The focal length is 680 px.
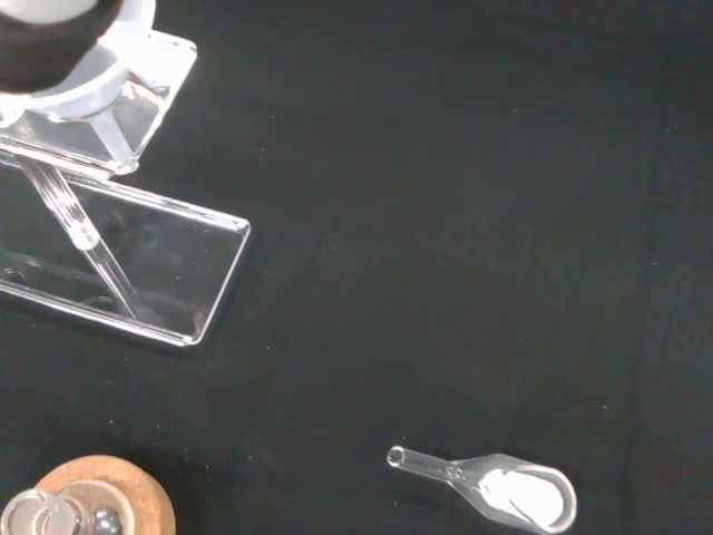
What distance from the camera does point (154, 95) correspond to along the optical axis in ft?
0.968

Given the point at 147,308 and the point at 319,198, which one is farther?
the point at 319,198

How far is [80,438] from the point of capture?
0.403 meters

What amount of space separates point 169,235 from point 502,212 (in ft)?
0.764

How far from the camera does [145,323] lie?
1.432 feet

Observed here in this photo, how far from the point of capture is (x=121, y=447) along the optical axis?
0.401 metres

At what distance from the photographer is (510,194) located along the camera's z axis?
0.491 metres

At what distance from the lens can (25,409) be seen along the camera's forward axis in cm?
41.0

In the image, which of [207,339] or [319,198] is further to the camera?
[319,198]

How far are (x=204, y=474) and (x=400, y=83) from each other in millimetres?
326

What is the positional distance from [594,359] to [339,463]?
174 millimetres

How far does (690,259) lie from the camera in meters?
0.470

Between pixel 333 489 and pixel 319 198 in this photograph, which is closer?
pixel 333 489

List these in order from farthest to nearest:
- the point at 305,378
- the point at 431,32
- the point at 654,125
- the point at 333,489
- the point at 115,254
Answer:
the point at 431,32 > the point at 654,125 > the point at 115,254 > the point at 305,378 > the point at 333,489

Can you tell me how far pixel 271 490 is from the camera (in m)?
0.391

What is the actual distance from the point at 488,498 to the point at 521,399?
67 millimetres

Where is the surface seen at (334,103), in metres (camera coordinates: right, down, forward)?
(-0.019, -0.129, 0.528)

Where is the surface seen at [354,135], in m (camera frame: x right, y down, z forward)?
(-0.004, -0.101, 0.514)

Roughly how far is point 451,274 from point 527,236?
6.3 centimetres

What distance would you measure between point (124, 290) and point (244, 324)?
83 mm

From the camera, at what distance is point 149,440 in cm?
40.3

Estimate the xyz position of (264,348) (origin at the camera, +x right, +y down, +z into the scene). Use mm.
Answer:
(-60, 51, 432)

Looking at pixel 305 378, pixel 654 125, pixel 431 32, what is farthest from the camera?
pixel 431 32
